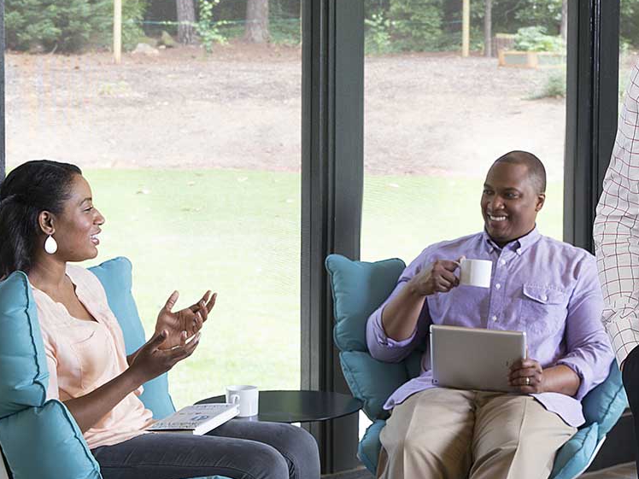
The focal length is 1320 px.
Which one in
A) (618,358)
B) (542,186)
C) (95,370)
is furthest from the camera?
(542,186)

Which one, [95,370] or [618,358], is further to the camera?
[95,370]

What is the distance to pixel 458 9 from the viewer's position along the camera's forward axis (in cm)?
466

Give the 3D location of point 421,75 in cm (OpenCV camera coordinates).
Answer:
(36, -57, 458)

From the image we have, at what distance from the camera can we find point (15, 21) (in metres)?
3.78

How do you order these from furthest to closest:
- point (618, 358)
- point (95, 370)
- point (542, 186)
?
point (542, 186) > point (95, 370) > point (618, 358)

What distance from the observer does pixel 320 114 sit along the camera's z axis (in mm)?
4331

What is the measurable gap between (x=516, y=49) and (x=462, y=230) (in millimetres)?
722

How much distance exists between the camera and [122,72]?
13.1 feet

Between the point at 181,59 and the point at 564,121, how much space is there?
5.37ft

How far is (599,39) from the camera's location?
5.02 meters

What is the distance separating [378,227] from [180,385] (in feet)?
2.83

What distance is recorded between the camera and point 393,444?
3561 millimetres

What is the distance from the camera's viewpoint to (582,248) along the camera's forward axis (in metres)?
4.98

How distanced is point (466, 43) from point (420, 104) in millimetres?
303

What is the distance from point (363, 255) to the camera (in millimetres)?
4498

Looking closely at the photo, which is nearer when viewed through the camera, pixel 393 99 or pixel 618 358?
pixel 618 358

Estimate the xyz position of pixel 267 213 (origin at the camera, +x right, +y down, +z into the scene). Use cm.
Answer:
(-16, -9, 430)

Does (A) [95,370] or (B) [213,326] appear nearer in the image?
(A) [95,370]

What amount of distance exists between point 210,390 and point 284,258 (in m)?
0.48

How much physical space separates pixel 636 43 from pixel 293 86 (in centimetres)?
163

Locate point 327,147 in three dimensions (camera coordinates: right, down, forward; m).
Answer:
(0.03, -0.30, 4.33)

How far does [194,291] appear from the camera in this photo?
418 cm
